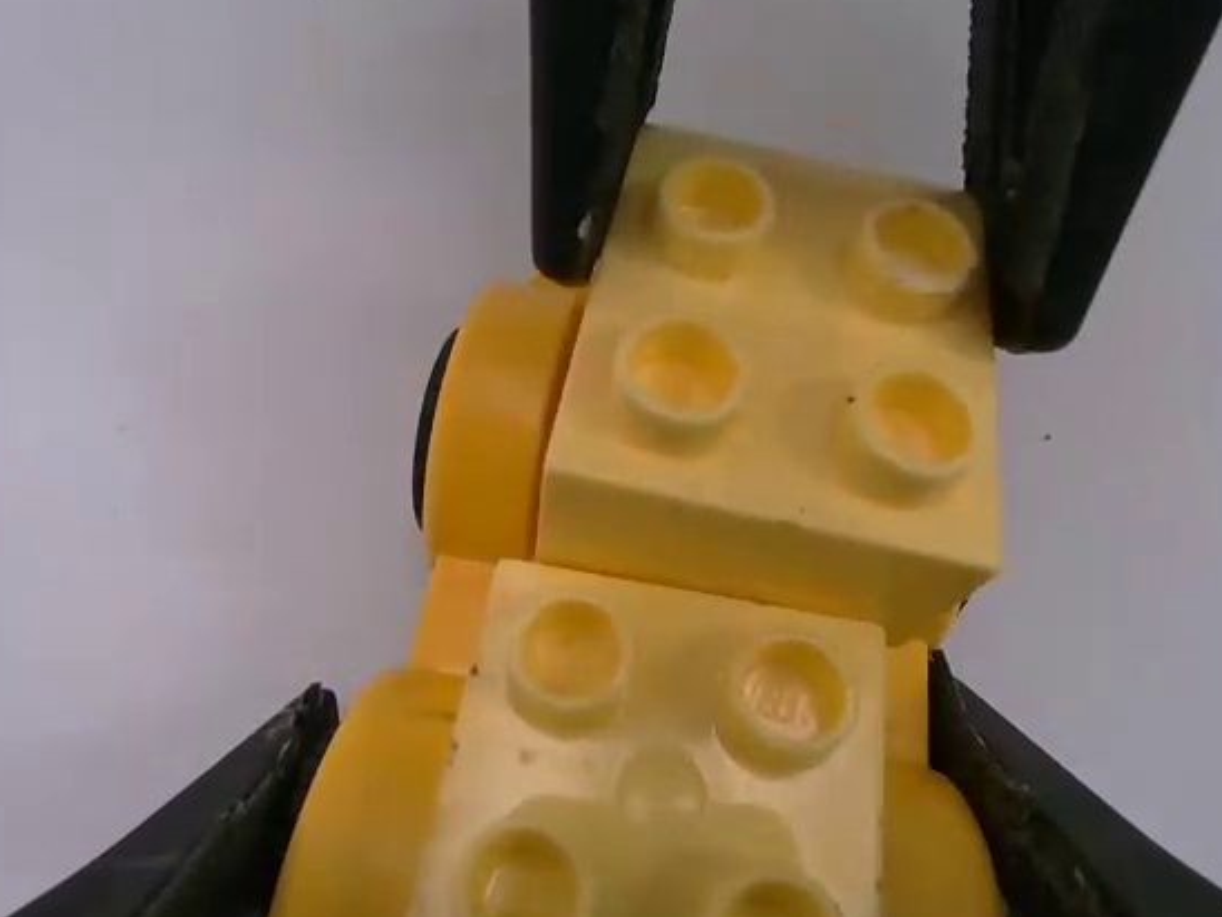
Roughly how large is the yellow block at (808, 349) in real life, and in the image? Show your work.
True size ≈ 3.6 cm
Edge pixels: (752, 598), (849, 172)
Size in the image = sqrt((849 - 752)^2 + (598 - 172)^2) = 437 px
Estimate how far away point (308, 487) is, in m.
0.118
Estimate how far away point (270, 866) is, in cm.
6.9
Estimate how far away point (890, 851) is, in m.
0.062
